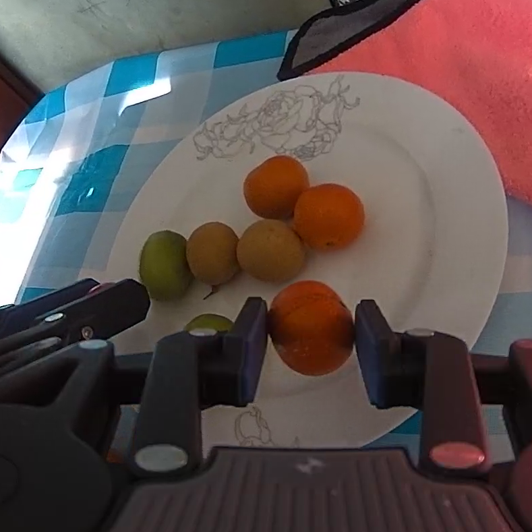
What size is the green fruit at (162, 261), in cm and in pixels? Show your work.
Real size ≈ 3.3 cm
Opposite edges: (157, 232), (169, 300)
Size in the image = √((169 - 157)² + (300 - 232)²) = 69 px
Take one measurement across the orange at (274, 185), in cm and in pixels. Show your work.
Real size ≈ 3.1 cm
Opposite edges: (257, 215), (291, 157)
Size in the image = √((291 - 257)² + (215 - 157)²) = 67 px
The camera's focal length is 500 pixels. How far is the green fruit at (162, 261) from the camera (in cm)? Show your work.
Distance = focal length × real size / size in the image = 500 × 3.3 / 69 = 23.9 cm
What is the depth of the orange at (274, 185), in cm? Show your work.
Distance = focal length × real size / size in the image = 500 × 3.1 / 67 = 23.1 cm
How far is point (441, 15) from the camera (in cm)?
24.8
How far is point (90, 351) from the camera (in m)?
0.084
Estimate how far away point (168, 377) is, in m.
0.076
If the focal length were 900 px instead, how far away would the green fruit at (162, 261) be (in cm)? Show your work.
Distance = focal length × real size / size in the image = 900 × 3.3 / 69 = 43.0 cm
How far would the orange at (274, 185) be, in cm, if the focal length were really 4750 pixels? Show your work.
Distance = focal length × real size / size in the image = 4750 × 3.1 / 67 = 219.8 cm
